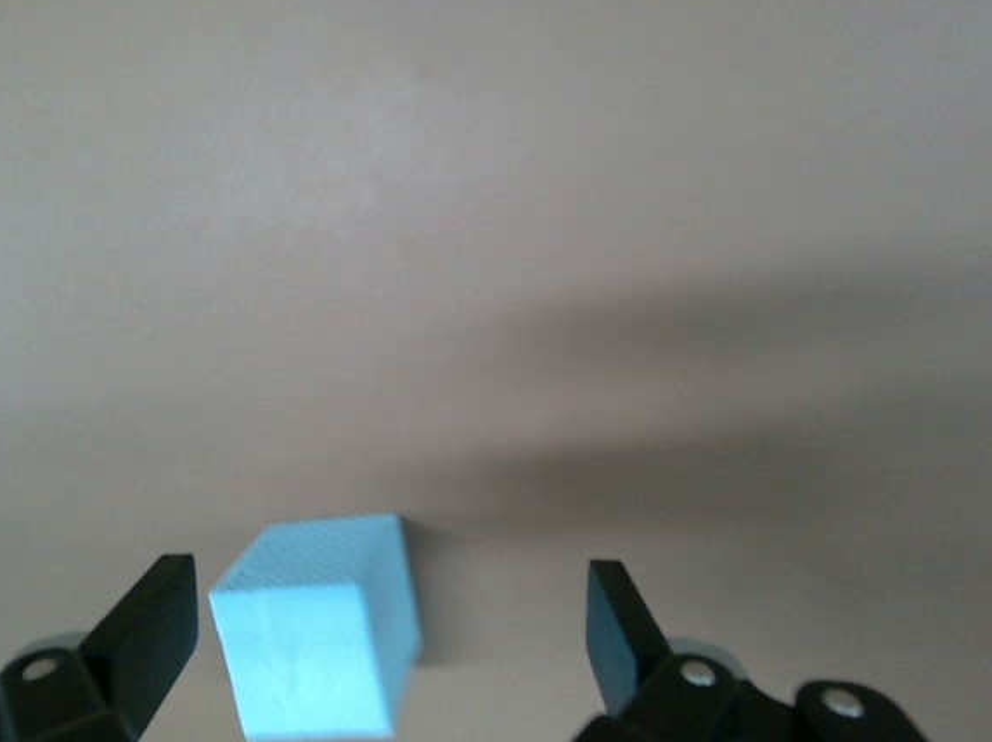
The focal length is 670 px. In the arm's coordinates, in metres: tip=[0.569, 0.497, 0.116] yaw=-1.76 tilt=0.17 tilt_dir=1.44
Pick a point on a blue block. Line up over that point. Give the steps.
Blue block: pixel (317, 616)
Where the gripper would land: (460, 440)
Gap right in the image ~ -0.040 m
Gap up in the image ~ -0.041 m
Image right, in the arm's axes = (cos(yaw), sin(yaw)) = (cos(-1.76), sin(-1.76)) = (-0.188, -0.982)
Image up, in the arm's axes = (-sin(yaw), cos(yaw)) = (0.982, -0.188)
Move = gap right * image right + gap up * image up = -0.040 * (-0.188, -0.982) + (-0.041) * (0.982, -0.188) = (-0.033, 0.047) m
Goal = tip + move = (0.569, 0.497) + (-0.033, 0.047) = (0.536, 0.544) m
Distance to move = sqrt((-0.033)**2 + 0.047**2) = 0.057 m
Lined up to begin with (within 0.02 m)? 0.057 >= 0.02, so no
